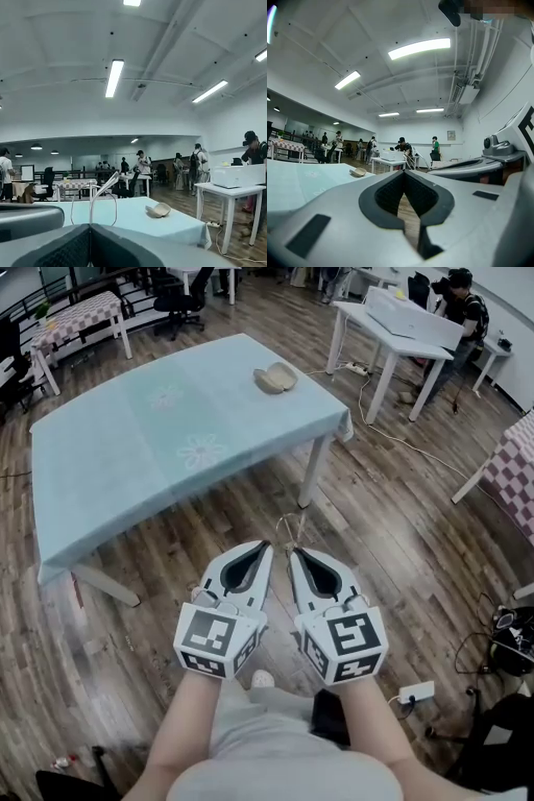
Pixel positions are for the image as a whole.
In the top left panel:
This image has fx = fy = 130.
Is distance camera to point column 143, row 92 smaller than 3.2 m? True or false?
False.
Find the distance between point column 187, row 114 and the camera.
Approximately 5.21 m.
Estimate the distance from the camera to point column 15, row 121.
Approximately 3.10 m.
Hey, which is nearer the camera, point column 115, row 116 or point column 168, row 144?
Point column 115, row 116.
What distance separates point column 69, row 83 from the camera?
Approximately 3.40 m.
